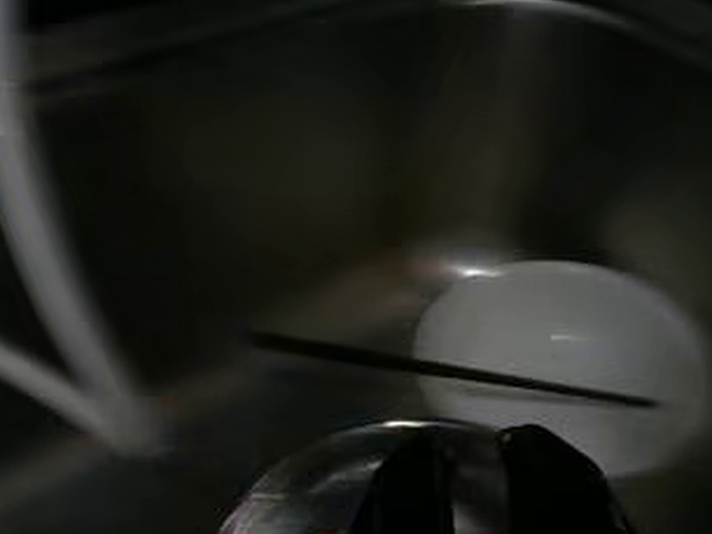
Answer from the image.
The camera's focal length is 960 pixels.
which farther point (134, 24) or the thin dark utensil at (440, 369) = thin dark utensil at (440, 369)
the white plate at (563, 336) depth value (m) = 0.523
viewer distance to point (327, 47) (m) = 0.477
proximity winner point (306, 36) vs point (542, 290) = point (306, 36)
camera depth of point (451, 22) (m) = 0.512
